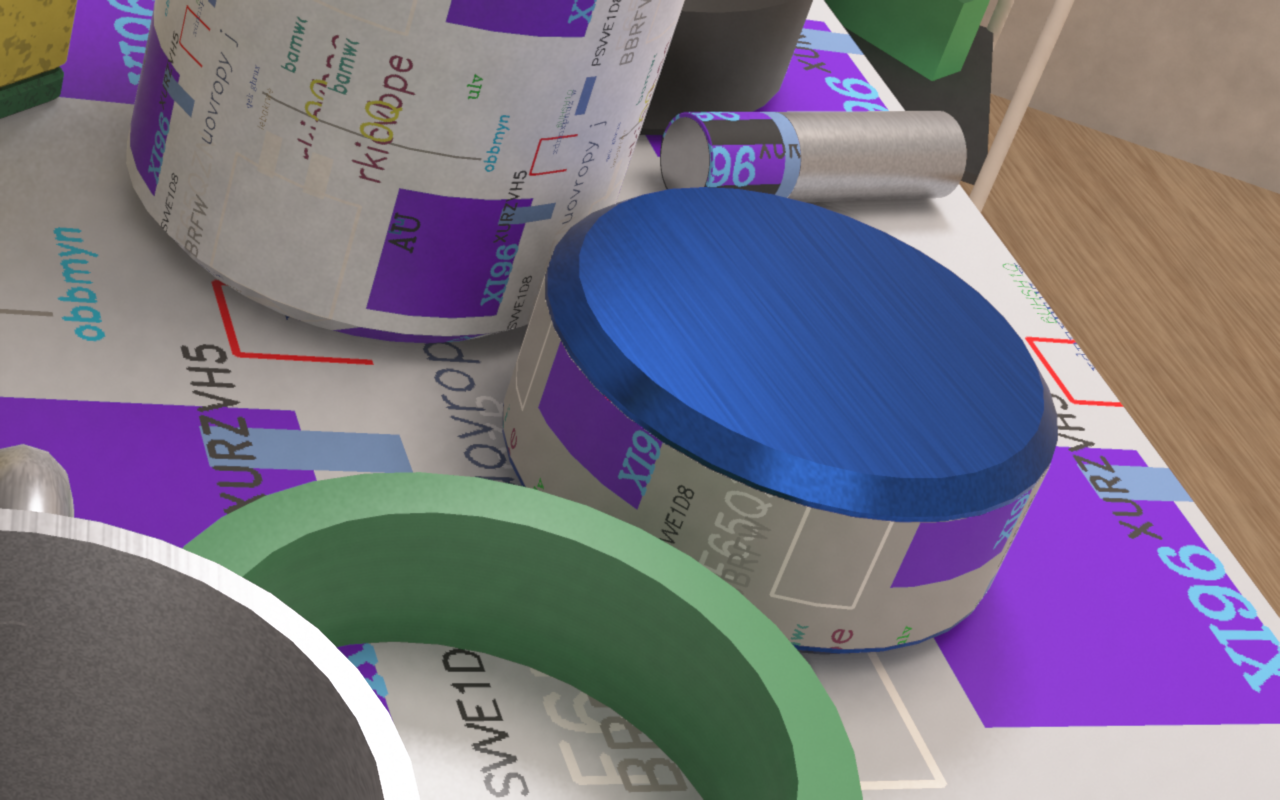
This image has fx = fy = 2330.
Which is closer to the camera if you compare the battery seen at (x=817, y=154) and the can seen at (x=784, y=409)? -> Closer: the can
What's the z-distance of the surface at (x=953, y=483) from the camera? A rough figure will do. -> Looks like 34cm.
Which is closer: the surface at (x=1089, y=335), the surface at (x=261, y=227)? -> The surface at (x=261, y=227), it seems.
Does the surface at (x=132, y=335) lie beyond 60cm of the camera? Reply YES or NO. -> NO
